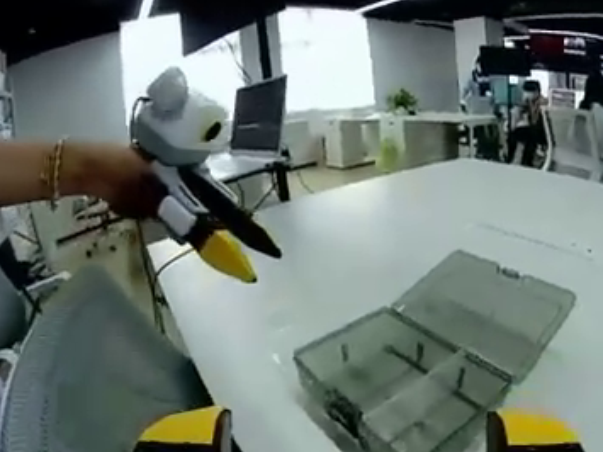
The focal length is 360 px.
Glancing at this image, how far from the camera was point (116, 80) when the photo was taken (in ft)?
12.592

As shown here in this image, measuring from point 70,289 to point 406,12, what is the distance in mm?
6526

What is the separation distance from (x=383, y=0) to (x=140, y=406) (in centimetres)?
586.1

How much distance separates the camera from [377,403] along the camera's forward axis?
0.292 meters

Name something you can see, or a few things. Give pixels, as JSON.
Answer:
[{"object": "case", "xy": [435, 359]}, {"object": "mesh chair", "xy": [82, 384]}]

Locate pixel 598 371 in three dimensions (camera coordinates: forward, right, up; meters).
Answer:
(0.246, 0.298, -0.144)

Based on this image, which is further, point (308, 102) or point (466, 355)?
point (308, 102)

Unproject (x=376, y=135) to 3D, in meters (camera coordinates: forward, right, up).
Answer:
(4.814, 1.019, 1.282)

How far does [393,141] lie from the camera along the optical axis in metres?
4.192

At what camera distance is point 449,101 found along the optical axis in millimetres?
6047

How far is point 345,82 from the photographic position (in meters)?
5.262

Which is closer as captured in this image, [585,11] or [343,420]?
[343,420]

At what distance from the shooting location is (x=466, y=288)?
35.2cm

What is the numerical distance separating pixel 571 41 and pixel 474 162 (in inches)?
78.30

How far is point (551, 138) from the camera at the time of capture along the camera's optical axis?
6.194 feet

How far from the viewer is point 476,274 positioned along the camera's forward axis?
1.181 feet

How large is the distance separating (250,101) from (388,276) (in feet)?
2.755

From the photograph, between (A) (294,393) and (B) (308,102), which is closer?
(A) (294,393)
